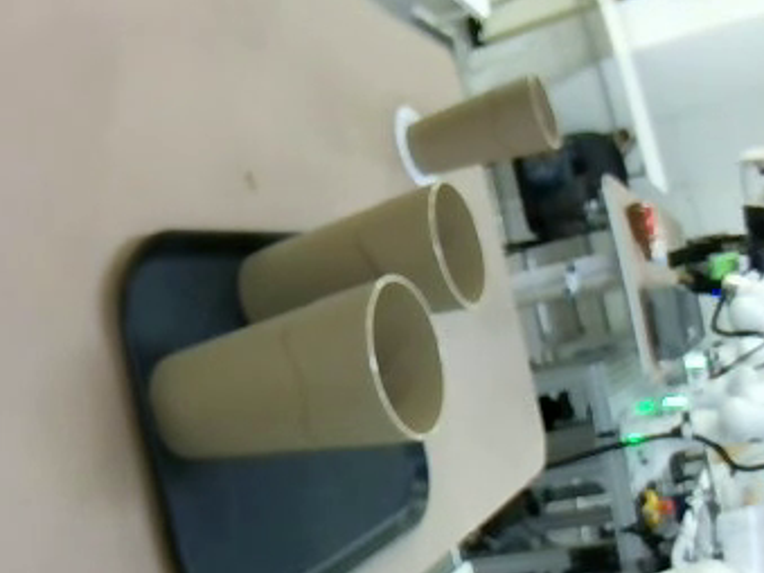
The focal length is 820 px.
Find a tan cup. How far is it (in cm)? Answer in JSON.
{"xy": [341, 371], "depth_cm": 39.2}
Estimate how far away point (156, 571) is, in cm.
44.7
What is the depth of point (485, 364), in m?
0.971
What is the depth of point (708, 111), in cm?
460.9
